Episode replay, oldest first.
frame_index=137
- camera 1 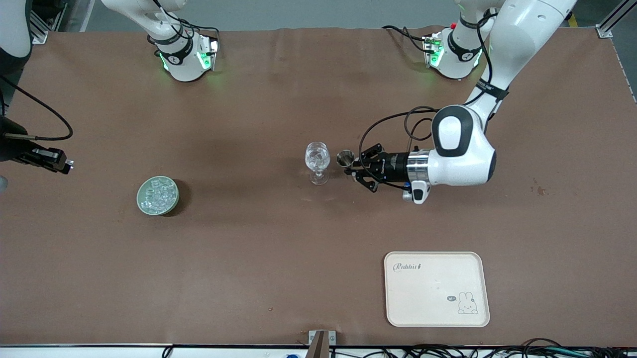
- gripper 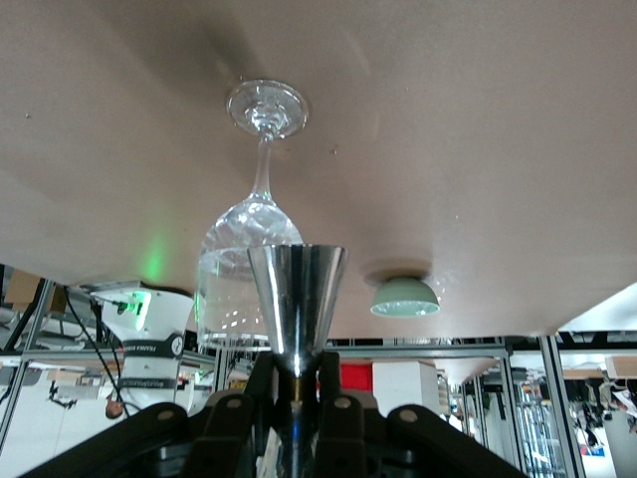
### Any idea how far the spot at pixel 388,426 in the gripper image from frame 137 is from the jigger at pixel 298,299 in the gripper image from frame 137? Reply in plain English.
Approximately 4.8 cm.

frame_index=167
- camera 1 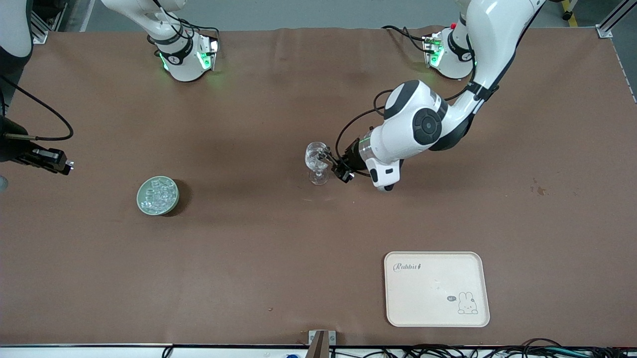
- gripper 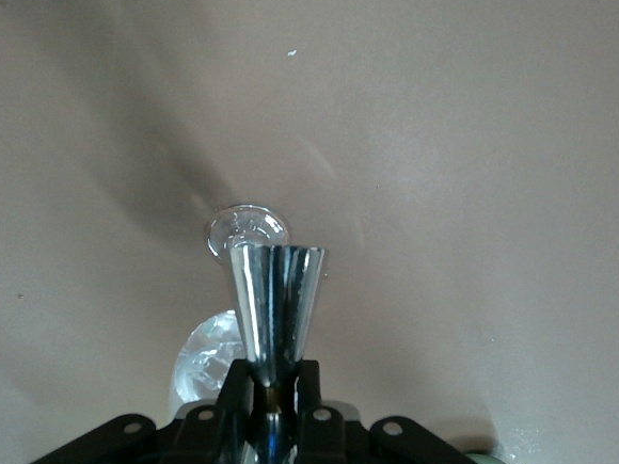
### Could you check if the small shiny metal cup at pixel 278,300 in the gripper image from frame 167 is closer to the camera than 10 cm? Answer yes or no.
no

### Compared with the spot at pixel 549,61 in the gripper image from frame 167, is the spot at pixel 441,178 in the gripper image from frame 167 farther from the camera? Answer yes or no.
yes

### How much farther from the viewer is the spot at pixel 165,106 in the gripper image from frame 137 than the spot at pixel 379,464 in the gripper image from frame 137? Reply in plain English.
Around 21.7 cm, I think.

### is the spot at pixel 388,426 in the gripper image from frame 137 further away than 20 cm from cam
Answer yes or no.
no

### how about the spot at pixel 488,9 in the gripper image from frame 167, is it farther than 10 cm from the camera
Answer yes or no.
yes

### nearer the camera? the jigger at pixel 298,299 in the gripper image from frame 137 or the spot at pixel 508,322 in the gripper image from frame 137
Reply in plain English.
That's the jigger at pixel 298,299 in the gripper image from frame 137.

